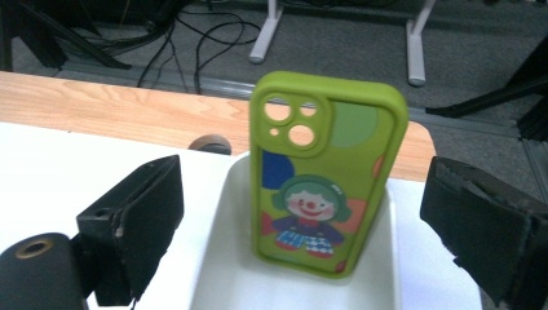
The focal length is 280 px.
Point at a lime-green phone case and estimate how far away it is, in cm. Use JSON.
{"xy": [326, 145], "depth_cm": 14.5}
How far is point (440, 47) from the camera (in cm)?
141.2
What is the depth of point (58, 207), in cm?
25.6
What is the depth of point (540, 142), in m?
1.069
